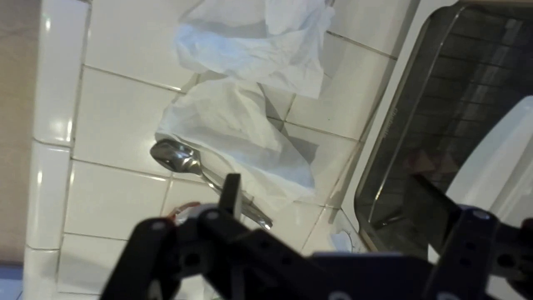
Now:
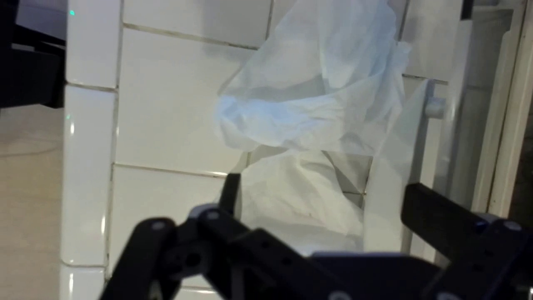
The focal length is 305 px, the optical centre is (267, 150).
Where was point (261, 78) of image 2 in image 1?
[216, 14]
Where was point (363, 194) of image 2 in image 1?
[284, 121]
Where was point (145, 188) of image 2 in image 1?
[110, 89]
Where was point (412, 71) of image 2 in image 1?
[336, 30]
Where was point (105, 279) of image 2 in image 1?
[72, 157]
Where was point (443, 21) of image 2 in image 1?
out of view
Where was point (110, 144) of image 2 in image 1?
[81, 47]
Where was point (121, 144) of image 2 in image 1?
[91, 49]
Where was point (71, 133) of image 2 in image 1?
[47, 30]
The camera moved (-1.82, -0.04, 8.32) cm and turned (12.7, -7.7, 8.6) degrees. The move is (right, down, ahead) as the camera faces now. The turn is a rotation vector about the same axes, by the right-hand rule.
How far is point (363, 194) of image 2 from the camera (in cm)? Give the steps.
In image 1: (284, 121)
Lens distortion: small
Without the rotation = (284, 121) rotated by (-12.7, 7.7, -8.6) degrees = (326, 183)
Parallax in x = 326 - 363 = -37 px
Pixels from centre = 326 - 267 = 59 px
Depth = (focal length * move right - pixels from centre * move ahead) / parallax = (305 * (-1.82) - 59 * 8.32) / (-37) = (-555.1 - 490.88) / (-37) = -1045.98 / (-37) = 28.3 cm
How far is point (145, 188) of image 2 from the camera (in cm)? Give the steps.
In image 1: (110, 89)
Lens distortion: small
Without the rotation = (110, 89) rotated by (-12.7, 7.7, -8.6) degrees = (158, 178)
Parallax in x = 158 - 145 = 13 px
Pixels from centre = 158 - 267 = -109 px
Depth = (focal length * move right - pixels from centre * move ahead) / parallax = (305 * (-1.82) - (-109) * 8.32) / 13 = (-555.1 - (-906.88)) / 13 = 351.78 / 13 = 27.1 cm
